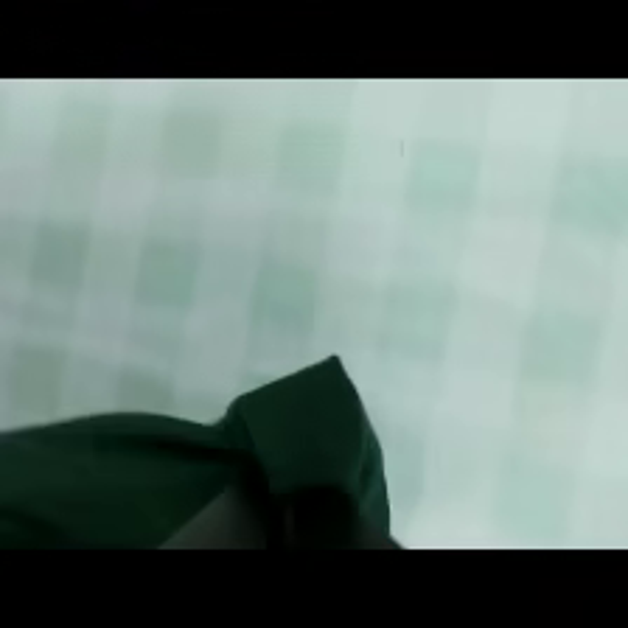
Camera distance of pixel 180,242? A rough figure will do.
Roughly 17 inches.
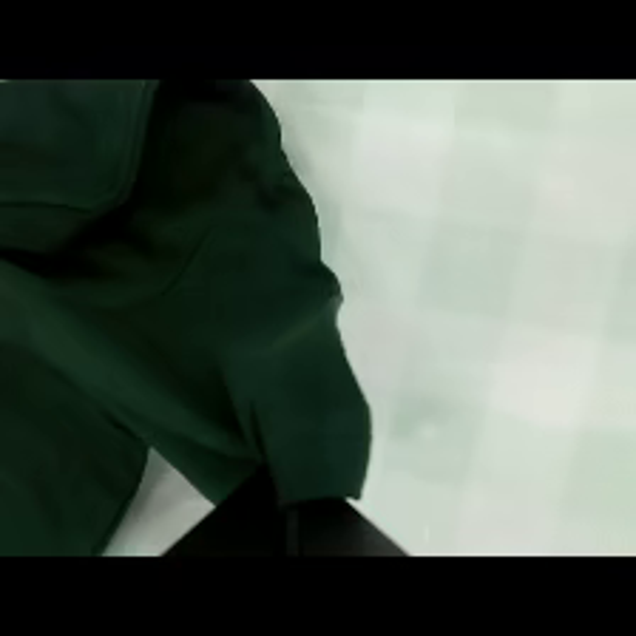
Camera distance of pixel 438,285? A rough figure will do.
Roughly 12 inches.
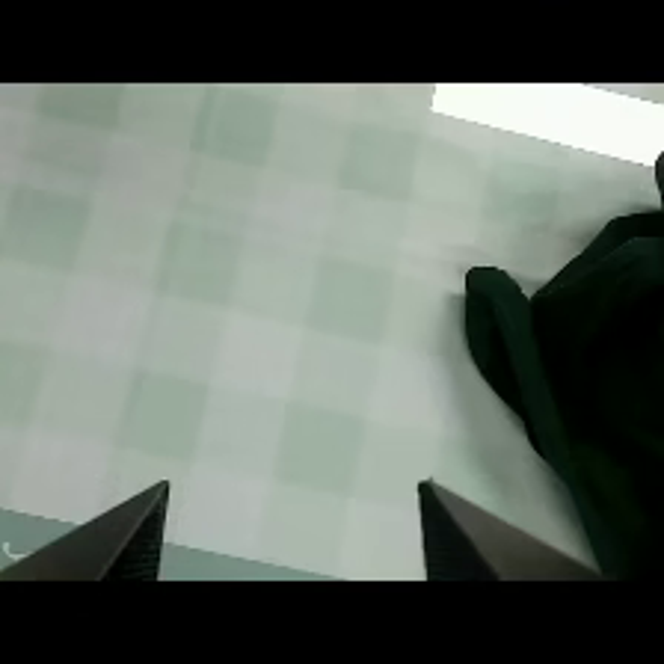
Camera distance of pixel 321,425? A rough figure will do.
Roughly 14 inches.
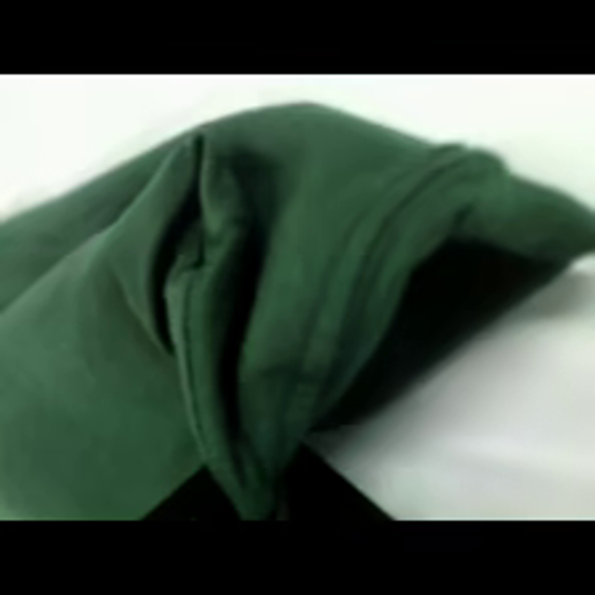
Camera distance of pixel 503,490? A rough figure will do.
Roughly 5 inches.
